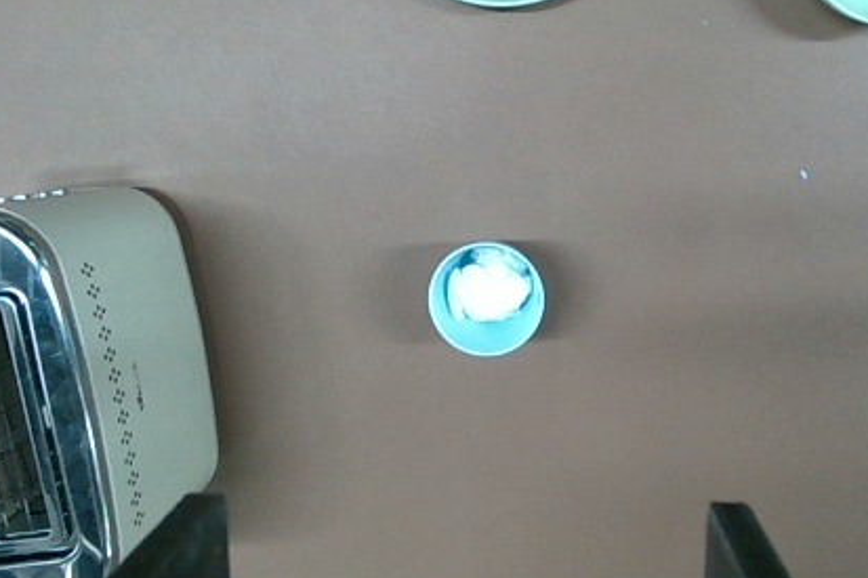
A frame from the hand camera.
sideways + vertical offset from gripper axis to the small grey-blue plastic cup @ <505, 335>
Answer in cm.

0.1 cm left, then 4.5 cm down

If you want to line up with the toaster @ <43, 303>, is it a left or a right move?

Left

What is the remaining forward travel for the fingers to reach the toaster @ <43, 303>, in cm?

28.9 cm

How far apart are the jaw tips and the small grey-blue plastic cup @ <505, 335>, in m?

0.424 m

